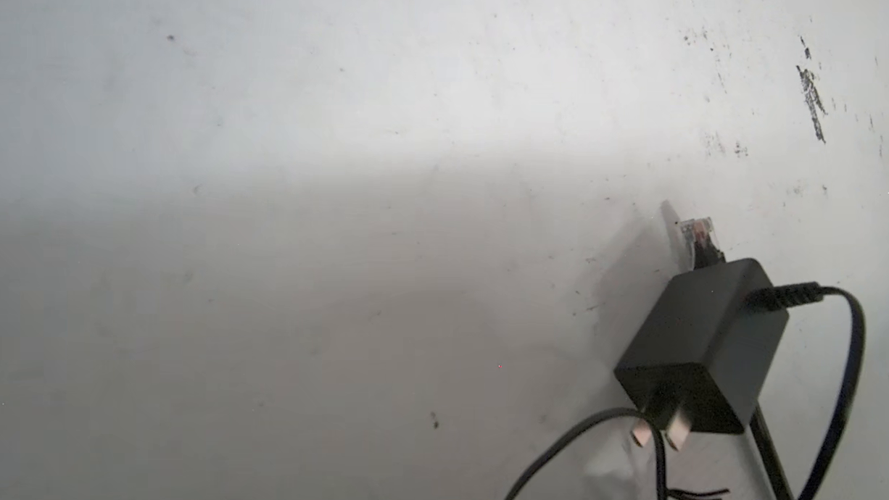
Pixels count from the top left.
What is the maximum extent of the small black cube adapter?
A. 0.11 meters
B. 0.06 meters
B.

